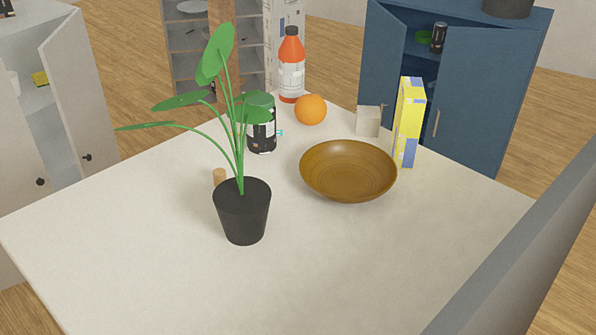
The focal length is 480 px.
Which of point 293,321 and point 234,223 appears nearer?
point 293,321

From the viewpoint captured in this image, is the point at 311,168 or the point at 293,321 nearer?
the point at 293,321

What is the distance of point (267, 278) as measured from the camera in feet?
2.38

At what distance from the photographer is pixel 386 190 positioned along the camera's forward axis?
827 mm

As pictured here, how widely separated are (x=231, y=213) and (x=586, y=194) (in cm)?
48.4

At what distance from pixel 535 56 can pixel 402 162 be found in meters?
1.26

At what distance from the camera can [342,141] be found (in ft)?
3.11

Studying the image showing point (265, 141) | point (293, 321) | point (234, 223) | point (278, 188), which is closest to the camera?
point (293, 321)

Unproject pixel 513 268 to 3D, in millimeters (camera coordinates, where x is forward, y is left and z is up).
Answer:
(416, -188, -89)

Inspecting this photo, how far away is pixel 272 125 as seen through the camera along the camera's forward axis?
3.084ft

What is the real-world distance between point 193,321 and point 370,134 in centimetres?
55.3

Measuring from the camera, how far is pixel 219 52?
63.8 centimetres

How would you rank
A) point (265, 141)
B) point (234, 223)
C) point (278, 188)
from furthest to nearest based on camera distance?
point (265, 141)
point (278, 188)
point (234, 223)

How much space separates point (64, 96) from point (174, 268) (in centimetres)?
115.2

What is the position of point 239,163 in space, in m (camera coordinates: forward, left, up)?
(0.714, 0.087, 0.005)

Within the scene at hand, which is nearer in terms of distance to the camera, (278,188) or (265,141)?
(278,188)

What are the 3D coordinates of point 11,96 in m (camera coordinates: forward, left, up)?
(1.483, 0.892, 0.221)

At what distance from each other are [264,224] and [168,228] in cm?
16.9

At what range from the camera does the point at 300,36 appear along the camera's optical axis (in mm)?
2696

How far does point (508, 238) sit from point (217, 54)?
0.42 metres

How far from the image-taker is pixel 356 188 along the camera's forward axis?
2.920ft

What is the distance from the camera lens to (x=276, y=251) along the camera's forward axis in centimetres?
76.9

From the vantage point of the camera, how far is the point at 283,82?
111.4cm
